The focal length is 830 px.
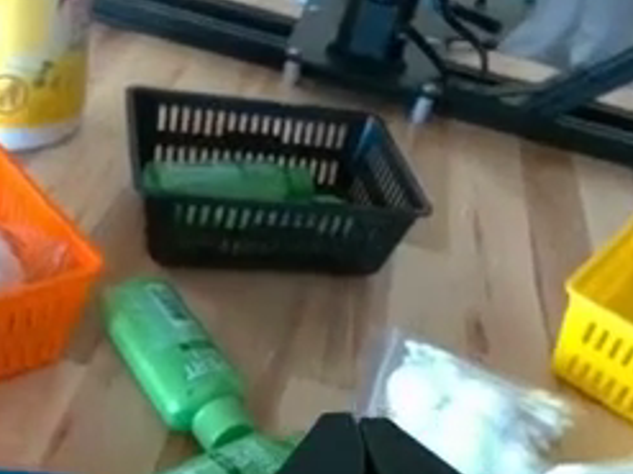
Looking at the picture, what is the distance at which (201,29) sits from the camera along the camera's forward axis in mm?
693

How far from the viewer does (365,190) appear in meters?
0.52

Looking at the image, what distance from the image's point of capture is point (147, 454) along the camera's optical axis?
0.34 meters

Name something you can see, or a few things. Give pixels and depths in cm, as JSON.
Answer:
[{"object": "black bin", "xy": [275, 175], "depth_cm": 50.1}]

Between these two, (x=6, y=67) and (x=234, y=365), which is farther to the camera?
(x=6, y=67)

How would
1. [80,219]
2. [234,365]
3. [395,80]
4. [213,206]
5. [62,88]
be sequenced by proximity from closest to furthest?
[234,365] → [213,206] → [80,219] → [62,88] → [395,80]

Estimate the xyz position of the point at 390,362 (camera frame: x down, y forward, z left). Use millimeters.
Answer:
(63, 414, -37)

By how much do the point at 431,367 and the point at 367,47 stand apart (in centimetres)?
35.3

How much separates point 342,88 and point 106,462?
1.436 ft

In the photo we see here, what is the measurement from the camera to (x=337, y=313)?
446 mm

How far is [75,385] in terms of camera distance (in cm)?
35.8

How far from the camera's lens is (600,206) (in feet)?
2.08

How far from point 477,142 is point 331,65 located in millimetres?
131

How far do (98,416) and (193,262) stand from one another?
12.2 centimetres

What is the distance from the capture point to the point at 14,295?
31.8cm

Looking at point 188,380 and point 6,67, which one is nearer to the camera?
point 188,380

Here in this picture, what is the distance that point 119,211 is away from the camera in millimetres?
479

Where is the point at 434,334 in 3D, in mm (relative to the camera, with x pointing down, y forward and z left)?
(53, 451, -63)
